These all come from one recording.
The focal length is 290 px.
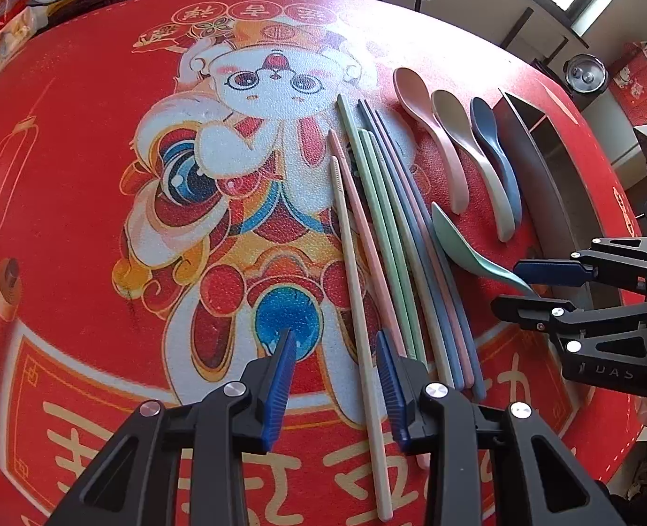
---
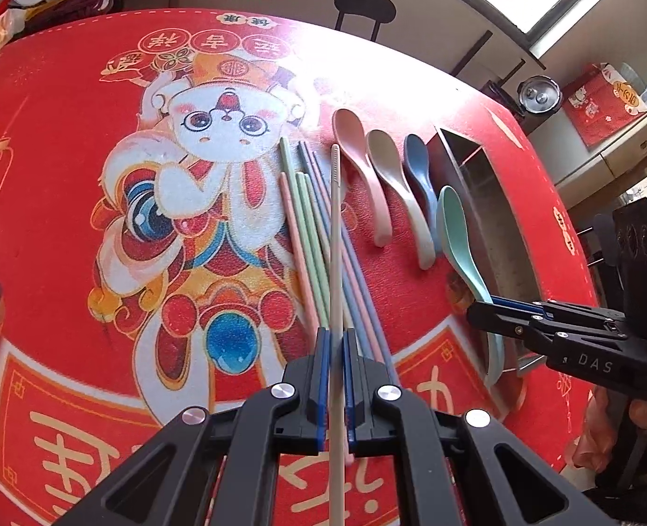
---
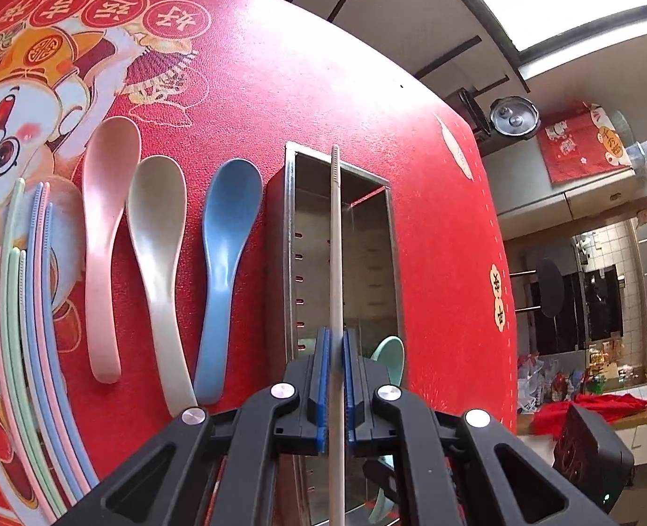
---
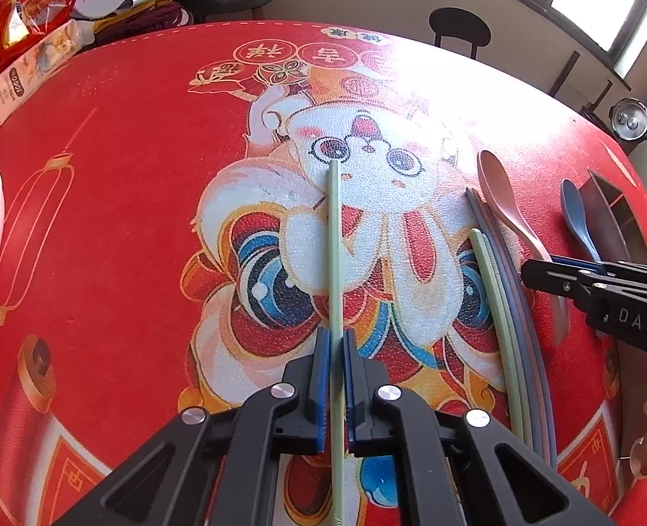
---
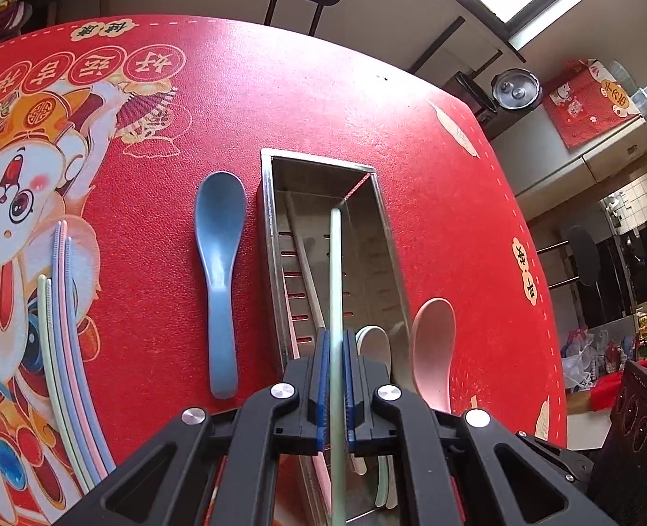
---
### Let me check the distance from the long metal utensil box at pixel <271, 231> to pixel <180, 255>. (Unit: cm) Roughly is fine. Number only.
7

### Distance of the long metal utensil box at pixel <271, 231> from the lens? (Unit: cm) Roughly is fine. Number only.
17

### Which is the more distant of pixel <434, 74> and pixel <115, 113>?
pixel <434, 74>

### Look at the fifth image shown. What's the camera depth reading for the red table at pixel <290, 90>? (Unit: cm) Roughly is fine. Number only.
28

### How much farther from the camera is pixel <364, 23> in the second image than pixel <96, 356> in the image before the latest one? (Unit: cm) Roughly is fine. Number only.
80

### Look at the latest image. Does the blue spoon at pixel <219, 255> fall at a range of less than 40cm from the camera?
yes

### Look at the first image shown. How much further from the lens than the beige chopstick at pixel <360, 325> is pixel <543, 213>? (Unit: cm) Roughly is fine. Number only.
5

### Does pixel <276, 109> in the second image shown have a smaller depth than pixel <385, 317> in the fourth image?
no

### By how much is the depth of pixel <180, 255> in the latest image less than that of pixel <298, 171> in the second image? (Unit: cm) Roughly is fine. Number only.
6

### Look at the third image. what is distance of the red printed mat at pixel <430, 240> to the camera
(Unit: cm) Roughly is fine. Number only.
32

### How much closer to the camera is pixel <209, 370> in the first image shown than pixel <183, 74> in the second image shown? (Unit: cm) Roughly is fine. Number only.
11

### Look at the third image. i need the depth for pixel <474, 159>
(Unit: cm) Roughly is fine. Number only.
50

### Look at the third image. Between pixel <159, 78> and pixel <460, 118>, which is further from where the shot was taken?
pixel <460, 118>

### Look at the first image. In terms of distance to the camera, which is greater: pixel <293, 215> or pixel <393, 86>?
pixel <393, 86>

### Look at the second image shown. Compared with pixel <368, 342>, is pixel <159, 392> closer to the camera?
yes

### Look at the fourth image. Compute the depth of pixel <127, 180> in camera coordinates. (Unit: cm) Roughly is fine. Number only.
16

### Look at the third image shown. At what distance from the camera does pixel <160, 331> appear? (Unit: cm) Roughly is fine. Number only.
12

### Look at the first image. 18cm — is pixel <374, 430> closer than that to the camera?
yes

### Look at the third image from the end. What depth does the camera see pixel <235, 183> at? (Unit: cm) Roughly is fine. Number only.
17

